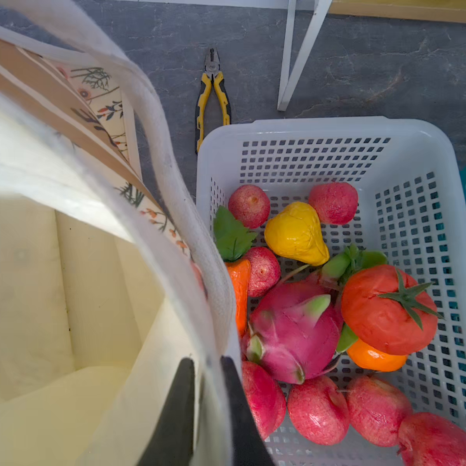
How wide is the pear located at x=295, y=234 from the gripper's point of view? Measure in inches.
2.5 inches or so.
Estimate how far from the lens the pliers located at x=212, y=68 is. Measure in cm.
Its depth is about 41.2 centimeters.
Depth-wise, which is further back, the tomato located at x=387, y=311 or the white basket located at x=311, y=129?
The white basket is farther.
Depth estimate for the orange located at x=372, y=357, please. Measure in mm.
Close to 275 millimeters.
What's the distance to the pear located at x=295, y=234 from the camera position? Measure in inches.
It's about 11.7 inches away.
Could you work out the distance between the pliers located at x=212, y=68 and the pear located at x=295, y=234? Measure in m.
0.282 meters or so.
